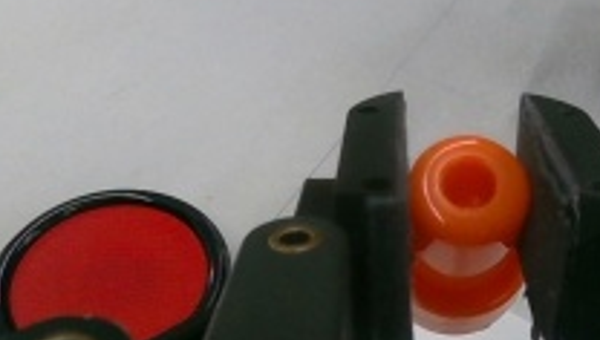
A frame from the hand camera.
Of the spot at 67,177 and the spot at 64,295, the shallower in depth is the spot at 64,295.
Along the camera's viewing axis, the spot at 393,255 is 8.1 centimeters out.
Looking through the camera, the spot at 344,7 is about 31.8 centimeters away.
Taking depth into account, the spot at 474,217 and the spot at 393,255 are 2.1 centimeters apart.
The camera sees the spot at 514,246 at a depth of 10.0 centimeters.
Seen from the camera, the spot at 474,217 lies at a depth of 9.5 centimeters.
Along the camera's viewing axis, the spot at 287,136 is 25.7 centimeters out.
